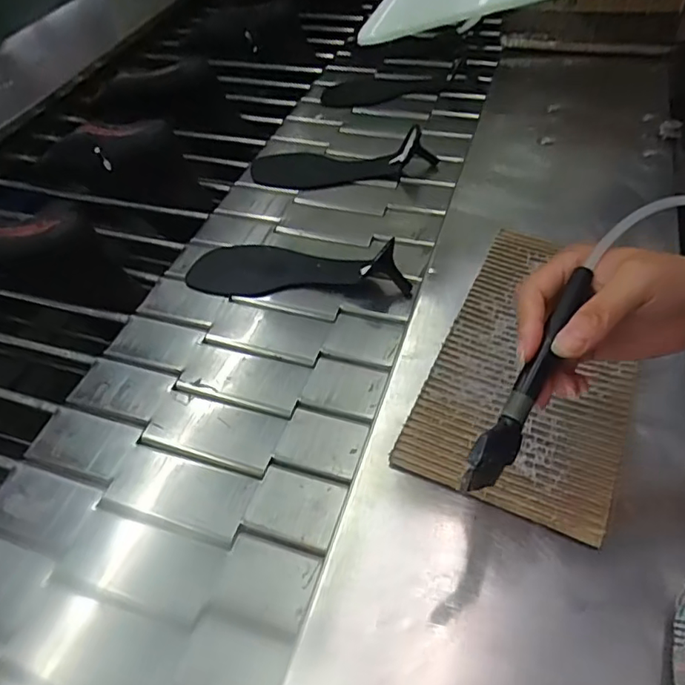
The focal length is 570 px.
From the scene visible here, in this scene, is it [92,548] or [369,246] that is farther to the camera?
[369,246]

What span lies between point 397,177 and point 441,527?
0.52m

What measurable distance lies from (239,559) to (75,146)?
1.973ft

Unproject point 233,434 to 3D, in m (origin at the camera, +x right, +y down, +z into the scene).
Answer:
(-0.101, 0.086, 0.528)

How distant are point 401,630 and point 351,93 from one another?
82.1 cm

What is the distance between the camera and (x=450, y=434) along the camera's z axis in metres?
0.46

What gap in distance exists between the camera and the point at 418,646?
367 millimetres

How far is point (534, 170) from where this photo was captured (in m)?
0.70

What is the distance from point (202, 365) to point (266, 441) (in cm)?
12.0

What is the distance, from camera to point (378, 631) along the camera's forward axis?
14.67 inches

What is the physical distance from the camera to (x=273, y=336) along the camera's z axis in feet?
1.99

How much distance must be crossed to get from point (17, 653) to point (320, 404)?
305mm

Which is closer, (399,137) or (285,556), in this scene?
(285,556)

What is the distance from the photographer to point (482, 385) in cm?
49.3

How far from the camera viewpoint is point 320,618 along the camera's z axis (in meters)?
0.38

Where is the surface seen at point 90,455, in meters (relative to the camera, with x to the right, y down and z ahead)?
(-0.233, 0.104, 0.524)

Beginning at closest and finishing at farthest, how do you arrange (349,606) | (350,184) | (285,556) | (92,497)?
1. (349,606)
2. (285,556)
3. (92,497)
4. (350,184)

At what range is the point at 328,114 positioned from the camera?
0.93 metres

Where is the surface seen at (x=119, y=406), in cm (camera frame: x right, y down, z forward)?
(-21.9, 6.3, 55.7)

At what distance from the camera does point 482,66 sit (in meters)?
0.93

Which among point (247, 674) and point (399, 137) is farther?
point (399, 137)

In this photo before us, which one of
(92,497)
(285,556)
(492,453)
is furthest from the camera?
(92,497)

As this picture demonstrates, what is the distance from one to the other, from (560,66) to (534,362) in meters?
0.79
